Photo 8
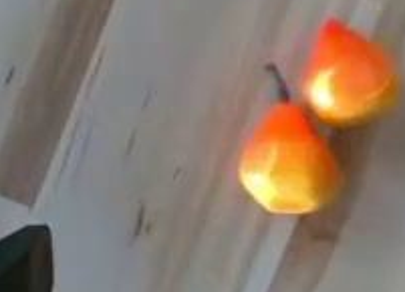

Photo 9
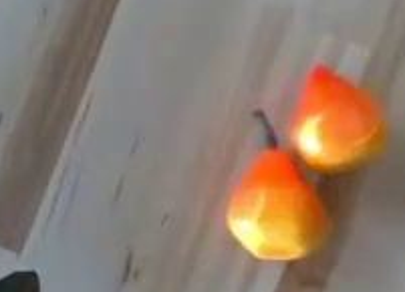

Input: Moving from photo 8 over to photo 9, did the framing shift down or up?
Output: up
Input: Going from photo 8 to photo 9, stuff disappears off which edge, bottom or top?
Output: bottom
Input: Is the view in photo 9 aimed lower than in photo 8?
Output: no
